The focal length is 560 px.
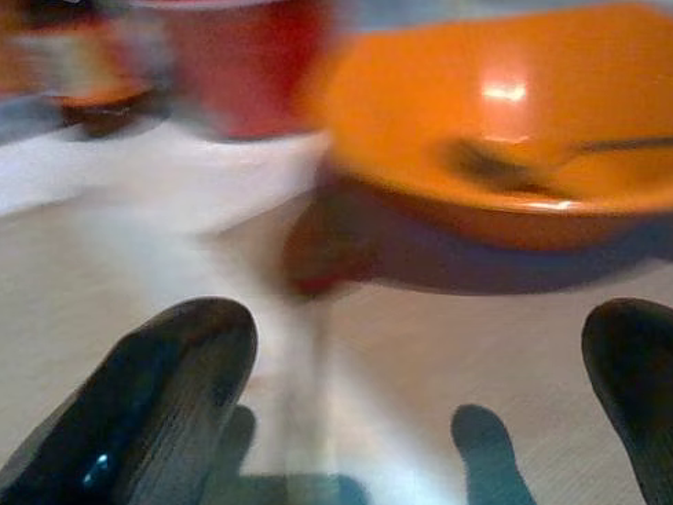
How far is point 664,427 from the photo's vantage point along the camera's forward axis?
75 mm

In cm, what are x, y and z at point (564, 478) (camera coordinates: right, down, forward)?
(6.5, 6.4, 15.1)

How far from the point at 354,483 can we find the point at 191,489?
94mm

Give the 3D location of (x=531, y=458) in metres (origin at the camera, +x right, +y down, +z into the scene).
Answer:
(0.058, 0.061, 0.158)

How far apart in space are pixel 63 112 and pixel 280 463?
0.313 metres

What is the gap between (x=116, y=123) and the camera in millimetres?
402

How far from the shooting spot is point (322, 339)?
0.689 ft

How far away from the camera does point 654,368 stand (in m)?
0.077

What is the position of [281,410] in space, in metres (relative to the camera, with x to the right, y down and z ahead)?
(-0.018, 0.053, 0.186)

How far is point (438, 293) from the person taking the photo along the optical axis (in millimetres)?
221

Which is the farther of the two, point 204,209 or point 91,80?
point 91,80

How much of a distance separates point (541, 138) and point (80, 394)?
0.267 metres

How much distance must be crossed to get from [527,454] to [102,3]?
0.368 m

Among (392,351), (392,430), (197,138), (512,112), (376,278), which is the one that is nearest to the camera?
(392,430)

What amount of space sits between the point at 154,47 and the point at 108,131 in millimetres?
95

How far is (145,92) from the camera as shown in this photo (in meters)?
0.402

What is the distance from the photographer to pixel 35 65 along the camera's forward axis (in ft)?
1.203

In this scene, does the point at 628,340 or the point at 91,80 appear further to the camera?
the point at 91,80

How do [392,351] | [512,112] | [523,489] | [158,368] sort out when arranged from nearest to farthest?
[158,368] → [523,489] → [392,351] → [512,112]

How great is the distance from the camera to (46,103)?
382mm

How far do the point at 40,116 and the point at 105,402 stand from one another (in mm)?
401

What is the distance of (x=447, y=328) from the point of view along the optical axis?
0.674 ft
